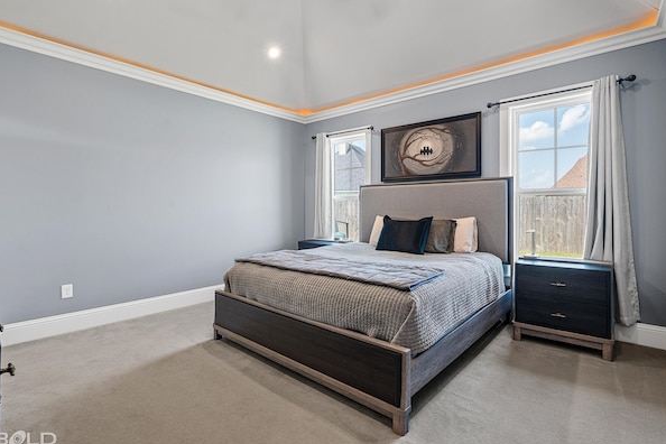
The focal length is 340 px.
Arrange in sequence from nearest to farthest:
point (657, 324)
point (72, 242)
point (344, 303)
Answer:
point (344, 303) < point (657, 324) < point (72, 242)

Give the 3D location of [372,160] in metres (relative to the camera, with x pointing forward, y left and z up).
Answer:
(4.66, -0.54, 0.83)

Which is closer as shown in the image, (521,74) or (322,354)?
(322,354)

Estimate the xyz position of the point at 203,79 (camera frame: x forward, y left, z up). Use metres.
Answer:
(4.12, 1.55, 1.71)

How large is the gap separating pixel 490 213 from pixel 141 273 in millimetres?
3756

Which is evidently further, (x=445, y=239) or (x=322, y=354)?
(x=445, y=239)

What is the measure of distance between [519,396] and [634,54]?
2.93 m

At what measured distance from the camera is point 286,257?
2964 millimetres

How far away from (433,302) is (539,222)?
6.91ft

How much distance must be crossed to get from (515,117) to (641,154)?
112 cm

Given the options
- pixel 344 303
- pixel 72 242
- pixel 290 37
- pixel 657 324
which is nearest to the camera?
pixel 344 303

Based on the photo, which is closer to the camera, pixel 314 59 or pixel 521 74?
pixel 521 74

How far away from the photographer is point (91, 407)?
201 centimetres

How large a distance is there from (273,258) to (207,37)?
250 centimetres

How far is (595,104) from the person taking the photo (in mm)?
2919

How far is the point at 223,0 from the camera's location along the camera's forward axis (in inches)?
130

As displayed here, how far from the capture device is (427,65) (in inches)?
150

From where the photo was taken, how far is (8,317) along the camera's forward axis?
9.67ft

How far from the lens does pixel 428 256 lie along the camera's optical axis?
324cm

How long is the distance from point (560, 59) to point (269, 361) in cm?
370

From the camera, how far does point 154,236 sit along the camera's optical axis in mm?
3839

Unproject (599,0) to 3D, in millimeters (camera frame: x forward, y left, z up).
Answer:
(2708, -2134, 1775)

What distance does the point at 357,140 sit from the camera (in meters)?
5.00
